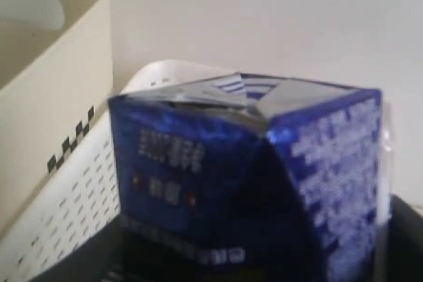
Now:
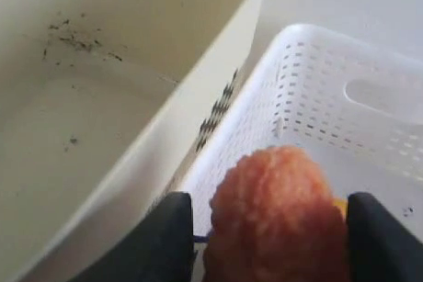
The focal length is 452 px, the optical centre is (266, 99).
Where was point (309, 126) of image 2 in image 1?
hidden
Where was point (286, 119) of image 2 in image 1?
hidden
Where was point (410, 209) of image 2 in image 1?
hidden
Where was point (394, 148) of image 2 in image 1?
hidden
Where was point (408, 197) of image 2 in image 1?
hidden
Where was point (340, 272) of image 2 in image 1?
moved
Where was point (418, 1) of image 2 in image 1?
[258, 22]
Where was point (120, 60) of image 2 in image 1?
hidden
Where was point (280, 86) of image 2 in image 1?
hidden
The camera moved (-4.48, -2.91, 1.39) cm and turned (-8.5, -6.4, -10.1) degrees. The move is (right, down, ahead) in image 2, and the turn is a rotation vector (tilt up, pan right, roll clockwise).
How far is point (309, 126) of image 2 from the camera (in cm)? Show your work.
Same point in image 1: hidden, so can't triangulate
Depth ≈ 30.7 cm
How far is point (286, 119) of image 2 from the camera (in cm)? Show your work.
Same point in image 1: hidden, so can't triangulate
Depth ≈ 30.9 cm
